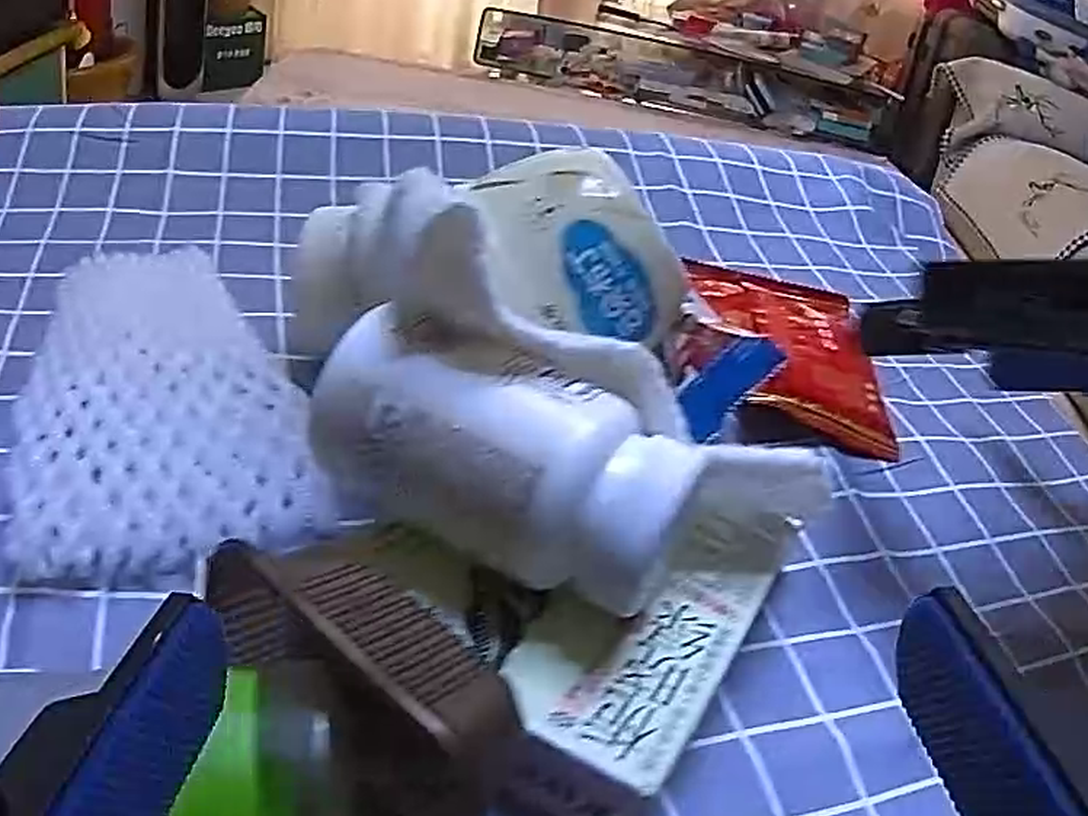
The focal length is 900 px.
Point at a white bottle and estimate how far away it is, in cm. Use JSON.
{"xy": [473, 442], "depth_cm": 18.1}
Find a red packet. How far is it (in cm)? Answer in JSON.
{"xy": [829, 390], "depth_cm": 32.1}
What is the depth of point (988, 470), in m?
0.33
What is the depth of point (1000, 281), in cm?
22.4
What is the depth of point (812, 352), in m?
0.34
